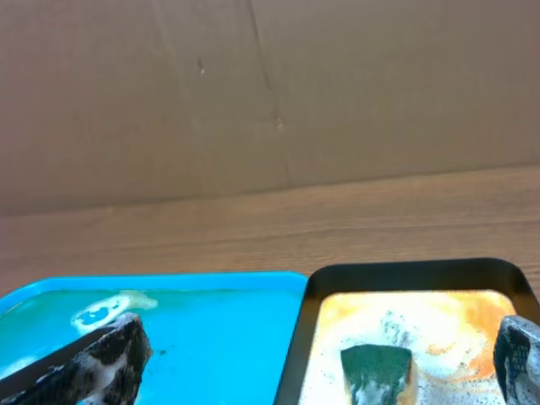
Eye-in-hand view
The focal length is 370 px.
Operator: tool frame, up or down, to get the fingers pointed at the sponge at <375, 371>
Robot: Down
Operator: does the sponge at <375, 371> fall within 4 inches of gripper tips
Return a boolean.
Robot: False
